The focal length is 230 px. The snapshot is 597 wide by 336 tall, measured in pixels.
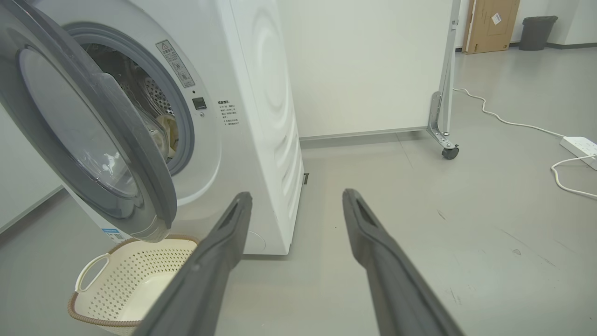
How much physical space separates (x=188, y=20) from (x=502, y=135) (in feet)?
4.215

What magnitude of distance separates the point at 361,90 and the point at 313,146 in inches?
14.28

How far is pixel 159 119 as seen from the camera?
64.1cm

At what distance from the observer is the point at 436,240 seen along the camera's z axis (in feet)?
2.082

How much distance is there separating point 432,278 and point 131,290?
31.43 inches

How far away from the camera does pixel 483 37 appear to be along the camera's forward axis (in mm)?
2182

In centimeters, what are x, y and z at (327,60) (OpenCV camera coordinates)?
(12.1, -42.3, 92.2)

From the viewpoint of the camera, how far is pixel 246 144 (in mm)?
449

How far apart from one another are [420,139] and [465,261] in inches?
26.05

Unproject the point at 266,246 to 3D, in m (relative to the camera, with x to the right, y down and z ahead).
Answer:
(-0.085, 0.215, 0.623)

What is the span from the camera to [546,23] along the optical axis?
6.918ft

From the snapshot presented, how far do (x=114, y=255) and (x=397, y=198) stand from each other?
86.6cm

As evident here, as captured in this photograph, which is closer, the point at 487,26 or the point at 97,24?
the point at 97,24

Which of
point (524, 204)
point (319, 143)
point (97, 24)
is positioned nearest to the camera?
point (97, 24)

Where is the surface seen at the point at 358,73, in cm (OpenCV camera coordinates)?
(25.0, -38.0, 94.3)

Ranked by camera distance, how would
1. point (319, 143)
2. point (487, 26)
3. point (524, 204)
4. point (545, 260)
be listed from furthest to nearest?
point (487, 26) → point (319, 143) → point (524, 204) → point (545, 260)

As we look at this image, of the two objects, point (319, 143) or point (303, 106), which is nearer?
point (303, 106)

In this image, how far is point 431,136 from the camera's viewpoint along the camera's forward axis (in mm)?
1102

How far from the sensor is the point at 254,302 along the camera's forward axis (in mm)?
569

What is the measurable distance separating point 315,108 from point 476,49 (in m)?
2.310

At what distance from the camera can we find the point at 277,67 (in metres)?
0.608

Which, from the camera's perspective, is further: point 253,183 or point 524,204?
point 524,204

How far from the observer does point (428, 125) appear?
1044 mm
